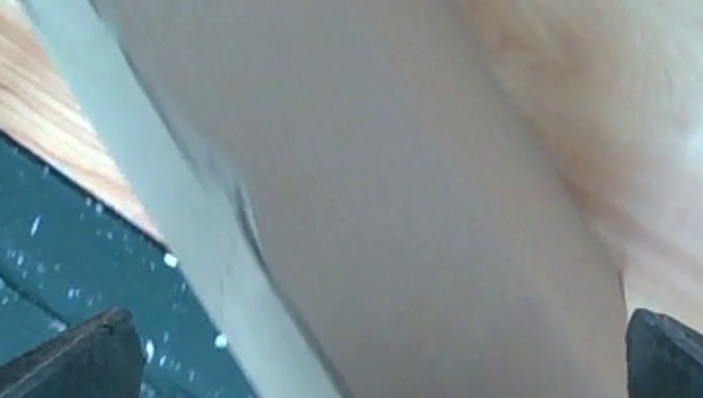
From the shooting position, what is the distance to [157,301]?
0.40 meters

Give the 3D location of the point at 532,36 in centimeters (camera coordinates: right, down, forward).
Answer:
(7.2, -6.5, 33.4)

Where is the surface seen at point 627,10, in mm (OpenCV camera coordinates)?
(108, -73, 324)

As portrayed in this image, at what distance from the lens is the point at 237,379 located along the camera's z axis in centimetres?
39.4

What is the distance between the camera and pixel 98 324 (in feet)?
0.44

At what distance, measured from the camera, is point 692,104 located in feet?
1.06

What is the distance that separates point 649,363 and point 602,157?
21.6cm

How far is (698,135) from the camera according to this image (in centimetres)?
32.4

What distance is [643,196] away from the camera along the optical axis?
33.3 centimetres

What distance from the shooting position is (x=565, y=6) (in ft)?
1.08

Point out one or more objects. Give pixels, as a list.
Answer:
- box [344, 137]

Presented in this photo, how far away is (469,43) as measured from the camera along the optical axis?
0.34 m
